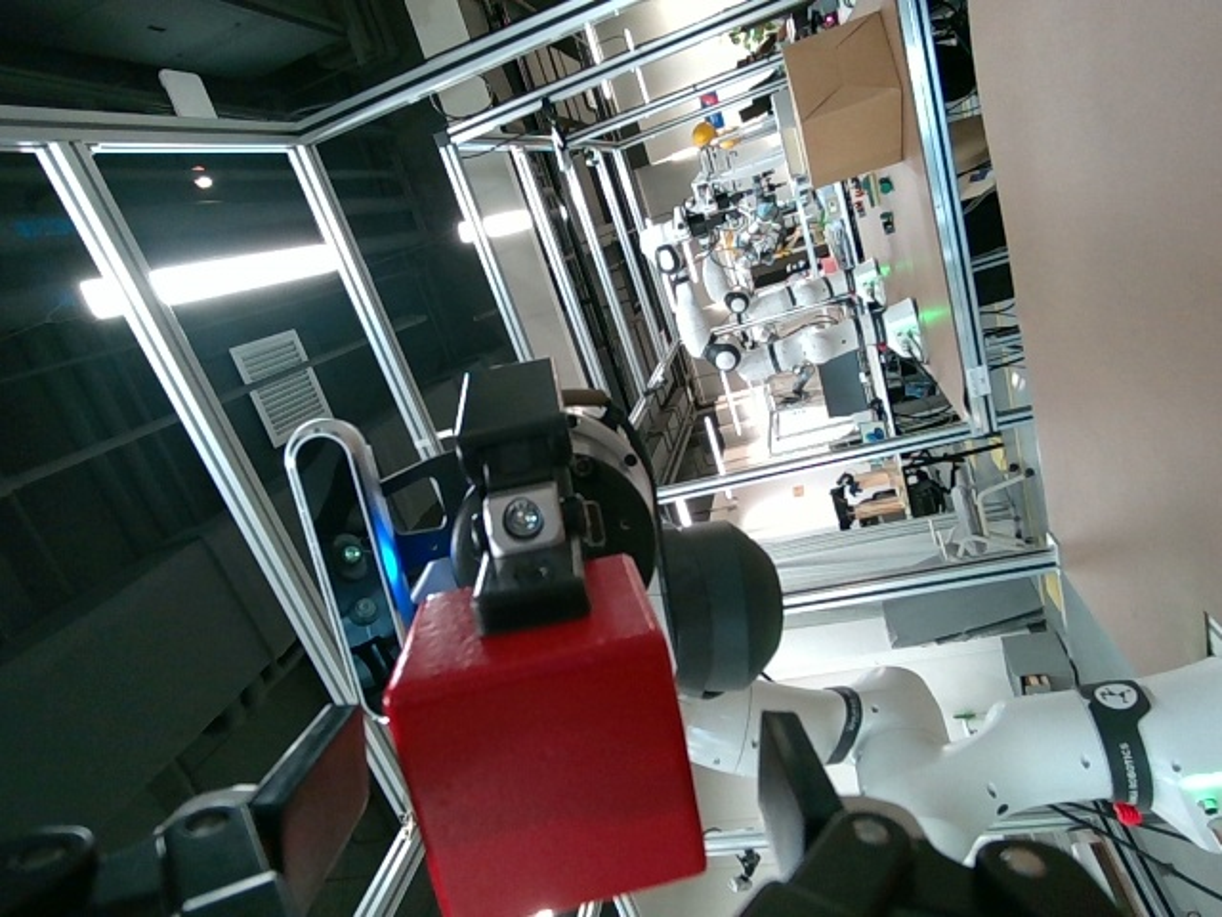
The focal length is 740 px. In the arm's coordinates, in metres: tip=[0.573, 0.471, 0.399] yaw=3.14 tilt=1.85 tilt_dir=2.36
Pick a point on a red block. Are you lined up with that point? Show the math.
Red block: pixel (541, 746)
Going straight down, the gripper lands: right of the picture
Gap right in the picture ≈ -0.024 m
Gap up in the picture ≈ 0.010 m
Picture right, in the arm's axes = (cos(yaw), sin(yaw)) = (cos(3.14), sin(3.14)) = (-1.000, 0.002)
Picture up, in the arm's axes = (-sin(yaw), cos(yaw)) = (-0.002, -1.000)
Move = gap right · picture right + gap up · picture up = -0.024 · (-1.000, 0.002) + 0.010 · (-0.002, -1.000) = (0.024, -0.010) m
Target = tip + move = (0.573, 0.471) + (0.024, -0.010) = (0.597, 0.461) m
Length of the move = √(0.024² + (-0.010)²) = 0.026 m
Lined up (within 0.02 m)? 0.026 ≥ 0.02, so no
